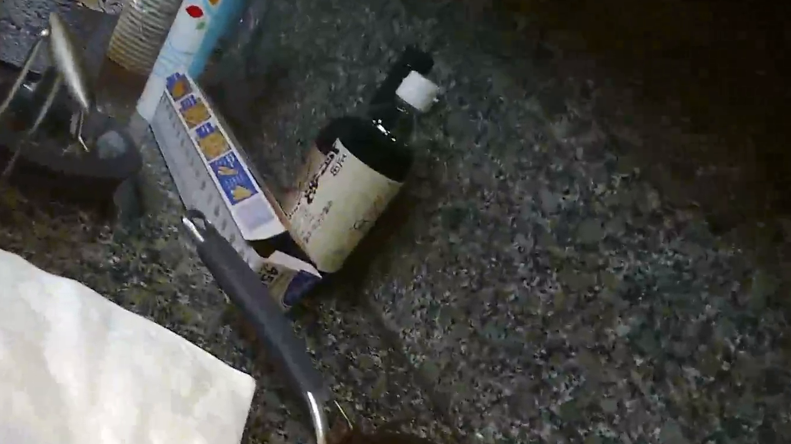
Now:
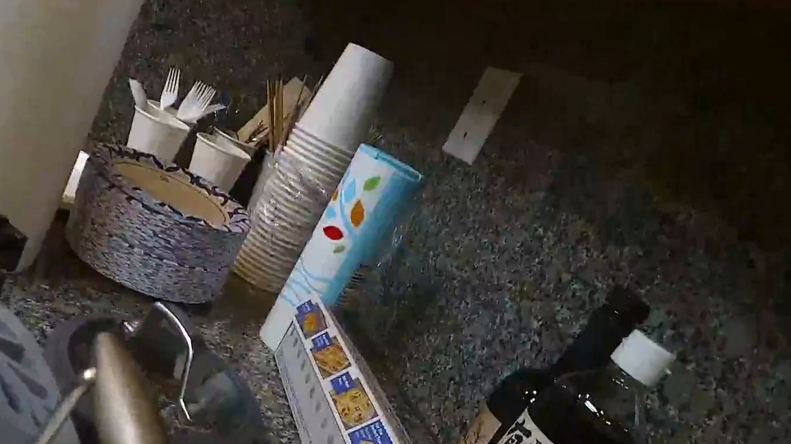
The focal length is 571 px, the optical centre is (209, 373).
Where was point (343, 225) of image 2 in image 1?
[202, 4]
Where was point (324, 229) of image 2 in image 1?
[186, 9]
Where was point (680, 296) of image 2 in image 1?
[462, 55]
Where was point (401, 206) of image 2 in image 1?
out of view
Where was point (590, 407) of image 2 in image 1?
[383, 131]
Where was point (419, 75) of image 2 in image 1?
out of view
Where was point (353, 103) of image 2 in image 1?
out of view
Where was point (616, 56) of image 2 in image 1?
out of view
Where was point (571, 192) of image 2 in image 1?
out of view
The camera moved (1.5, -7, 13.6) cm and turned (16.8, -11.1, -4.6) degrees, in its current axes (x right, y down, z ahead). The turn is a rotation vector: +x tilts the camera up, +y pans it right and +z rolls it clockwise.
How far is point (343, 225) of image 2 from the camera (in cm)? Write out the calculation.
Same point in image 1: (202, 4)
Lens distortion: too large to triangulate
Estimated depth ≈ 51.6 cm
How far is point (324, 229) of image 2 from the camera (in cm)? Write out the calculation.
Same point in image 1: (186, 9)
Lens distortion: too large to triangulate
Estimated depth ≈ 53.1 cm
